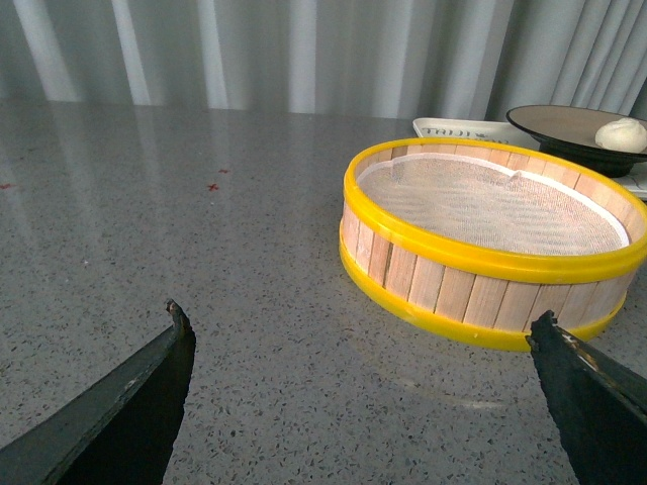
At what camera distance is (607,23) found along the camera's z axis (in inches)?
24.39

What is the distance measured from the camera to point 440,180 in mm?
395

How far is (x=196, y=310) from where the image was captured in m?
0.268

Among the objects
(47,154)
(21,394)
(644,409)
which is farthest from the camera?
(47,154)

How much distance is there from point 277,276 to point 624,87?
0.726 metres

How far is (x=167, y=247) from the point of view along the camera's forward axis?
33.4 centimetres

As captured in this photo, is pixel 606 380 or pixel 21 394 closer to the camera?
pixel 606 380

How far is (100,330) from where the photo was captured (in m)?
0.248

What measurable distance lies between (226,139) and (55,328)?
40.6 cm

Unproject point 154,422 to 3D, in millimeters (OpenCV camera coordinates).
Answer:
(-33, 35, 79)

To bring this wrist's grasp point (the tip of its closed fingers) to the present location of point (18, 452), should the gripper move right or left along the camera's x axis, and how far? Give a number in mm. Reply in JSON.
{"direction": "left", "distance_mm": 54}

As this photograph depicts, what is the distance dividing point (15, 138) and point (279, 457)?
0.606 meters

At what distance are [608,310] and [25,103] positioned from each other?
92.5cm

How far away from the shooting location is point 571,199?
0.351 m

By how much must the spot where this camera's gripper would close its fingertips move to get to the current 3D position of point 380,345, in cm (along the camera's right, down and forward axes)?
(2.7, 3.8, 14.7)

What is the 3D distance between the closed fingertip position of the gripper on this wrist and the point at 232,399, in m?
0.134

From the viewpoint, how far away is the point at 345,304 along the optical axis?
0.915 feet

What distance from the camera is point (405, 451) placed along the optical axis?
7.45 inches

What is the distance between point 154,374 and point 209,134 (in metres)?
0.586

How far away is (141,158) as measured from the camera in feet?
1.668

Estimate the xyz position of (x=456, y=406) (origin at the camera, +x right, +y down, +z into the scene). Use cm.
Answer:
(7.1, 8.4, 21.2)

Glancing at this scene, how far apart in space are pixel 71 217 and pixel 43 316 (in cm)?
14.5

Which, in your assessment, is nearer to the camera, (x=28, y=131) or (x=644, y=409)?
(x=644, y=409)

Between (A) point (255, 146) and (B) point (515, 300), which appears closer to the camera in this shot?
(B) point (515, 300)

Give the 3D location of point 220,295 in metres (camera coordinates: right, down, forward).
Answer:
(-0.071, 0.033, 0.282)

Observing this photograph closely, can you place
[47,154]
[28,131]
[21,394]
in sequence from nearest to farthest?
[21,394] → [47,154] → [28,131]

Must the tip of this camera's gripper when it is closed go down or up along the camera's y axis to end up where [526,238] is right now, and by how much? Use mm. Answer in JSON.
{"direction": "up", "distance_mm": 29}
